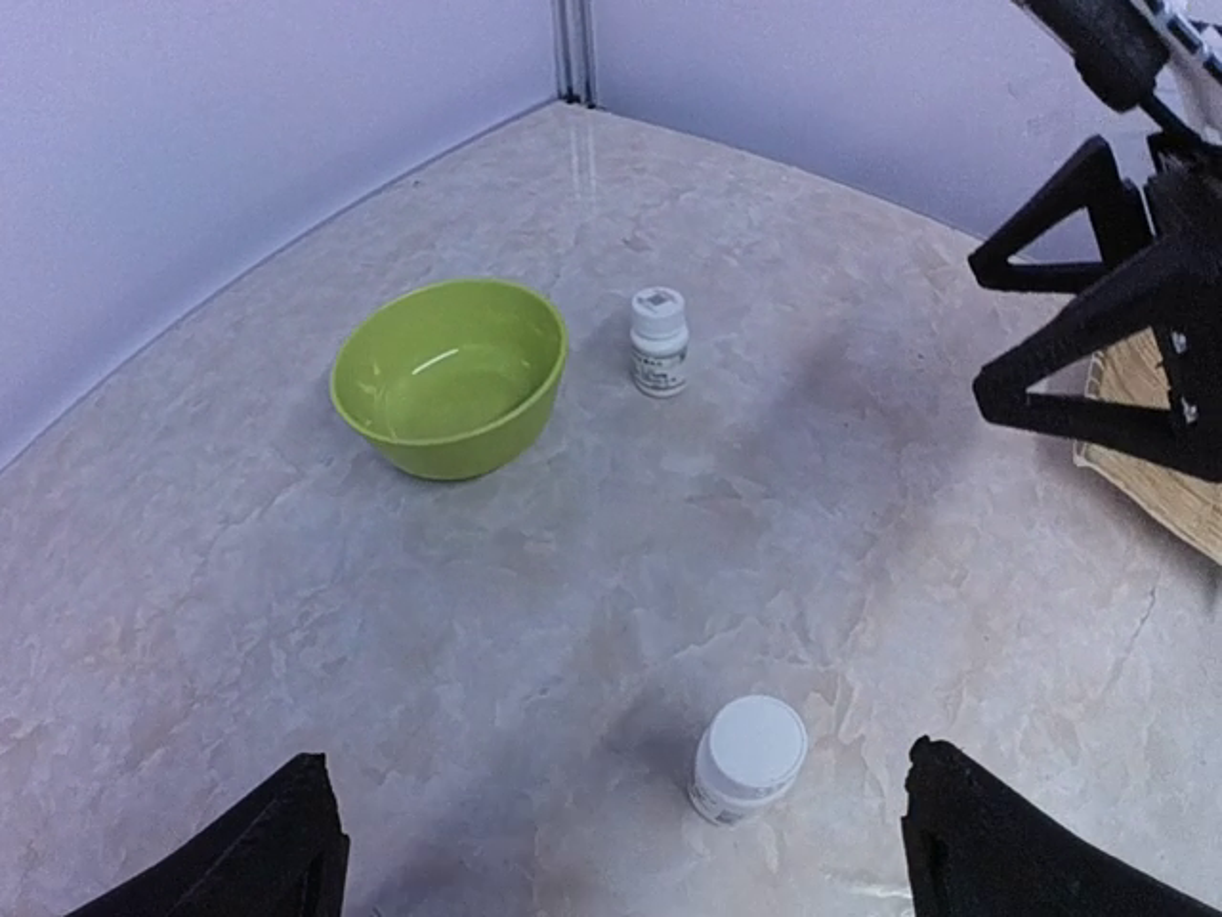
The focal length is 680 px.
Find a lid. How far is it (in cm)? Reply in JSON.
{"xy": [757, 734], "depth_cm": 18.1}
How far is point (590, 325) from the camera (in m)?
0.384
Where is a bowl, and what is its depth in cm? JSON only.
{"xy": [447, 377], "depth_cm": 34.4}
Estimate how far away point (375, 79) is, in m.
0.488
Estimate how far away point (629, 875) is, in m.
0.203
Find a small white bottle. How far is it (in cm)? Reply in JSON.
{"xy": [659, 319], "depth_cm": 31.1}
